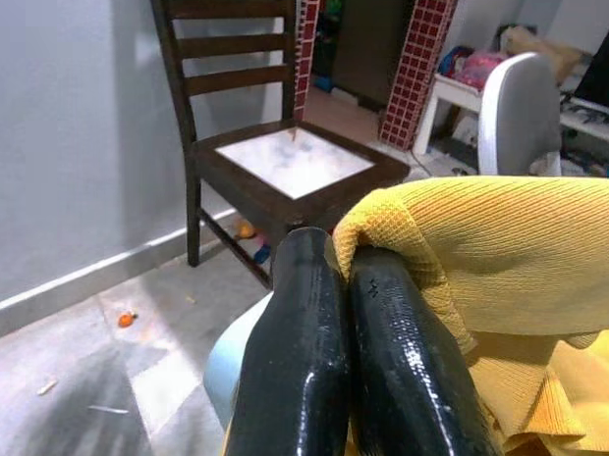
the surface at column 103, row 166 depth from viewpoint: 94 cm.
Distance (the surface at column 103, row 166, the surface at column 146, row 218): 20 cm.
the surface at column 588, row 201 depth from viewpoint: 8 cm.
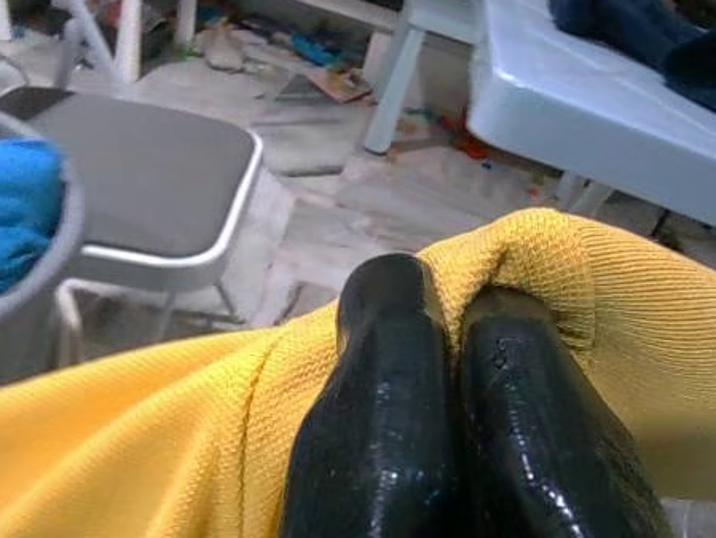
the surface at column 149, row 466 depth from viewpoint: 10 cm.
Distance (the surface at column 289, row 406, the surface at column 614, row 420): 5 cm.
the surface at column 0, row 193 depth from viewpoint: 41 cm.
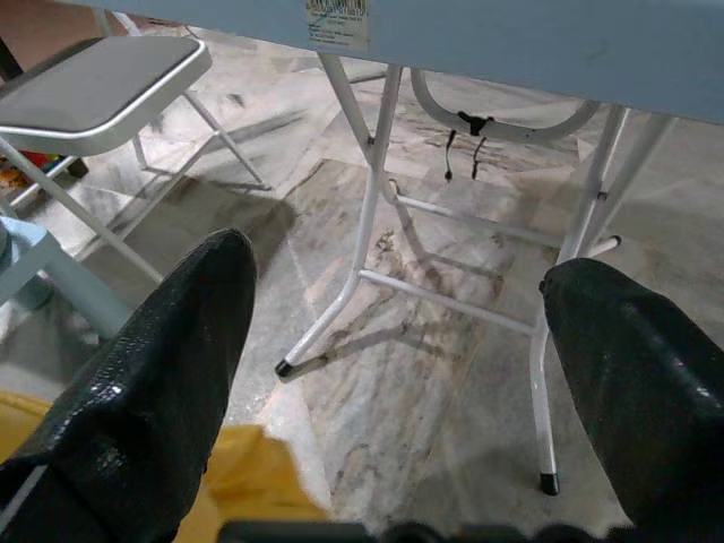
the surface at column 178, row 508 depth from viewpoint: 7 cm.
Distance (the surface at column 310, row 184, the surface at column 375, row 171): 53 cm.
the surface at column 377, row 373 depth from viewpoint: 90 cm.
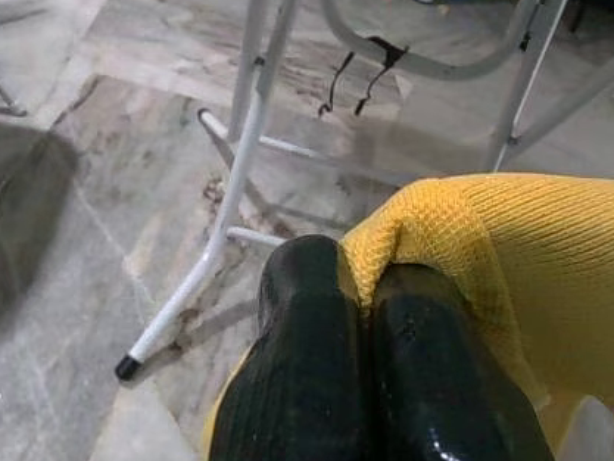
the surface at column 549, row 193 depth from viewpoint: 9 cm.
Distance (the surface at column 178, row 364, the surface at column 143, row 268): 18 cm.
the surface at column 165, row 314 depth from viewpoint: 87 cm.
